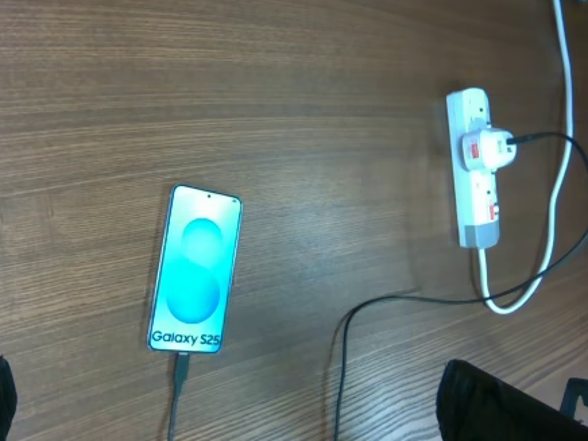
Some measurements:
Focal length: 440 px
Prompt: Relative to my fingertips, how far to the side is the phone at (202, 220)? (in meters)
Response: left: 0.027 m

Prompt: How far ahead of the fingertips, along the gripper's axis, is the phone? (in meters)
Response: 0.284 m

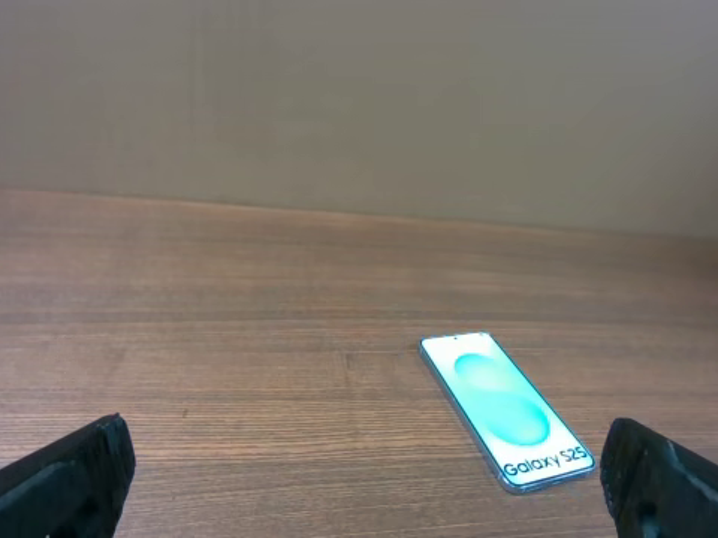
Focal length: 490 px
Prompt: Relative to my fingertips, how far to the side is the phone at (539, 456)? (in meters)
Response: right: 0.108 m

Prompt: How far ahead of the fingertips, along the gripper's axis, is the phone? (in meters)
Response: 0.160 m

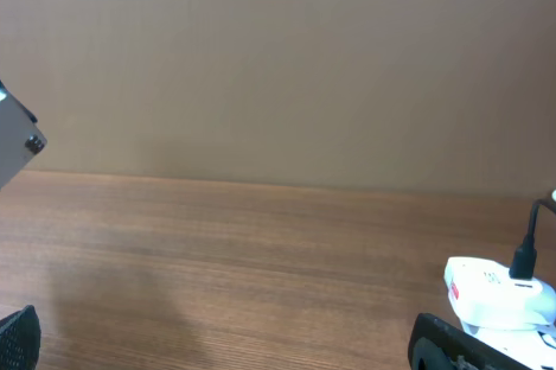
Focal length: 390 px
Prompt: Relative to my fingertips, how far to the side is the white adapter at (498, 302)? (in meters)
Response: right: 0.208 m

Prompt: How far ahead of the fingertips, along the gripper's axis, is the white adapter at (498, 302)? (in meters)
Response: 0.159 m

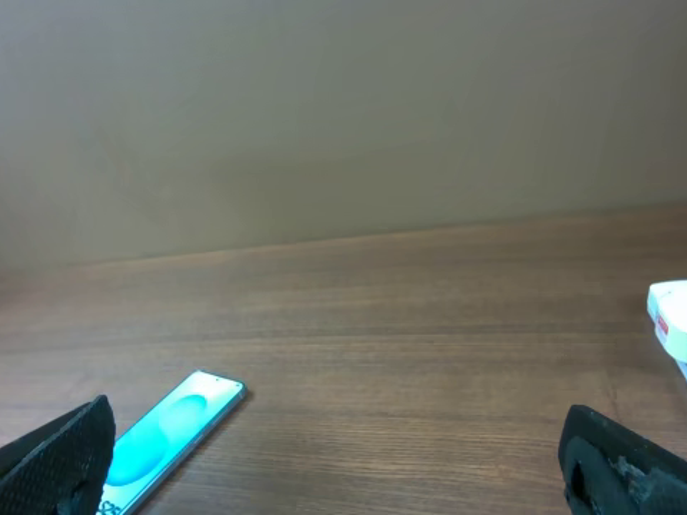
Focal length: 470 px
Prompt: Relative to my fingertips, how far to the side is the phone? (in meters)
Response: left: 0.142 m

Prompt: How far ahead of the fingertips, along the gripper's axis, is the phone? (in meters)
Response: 0.186 m

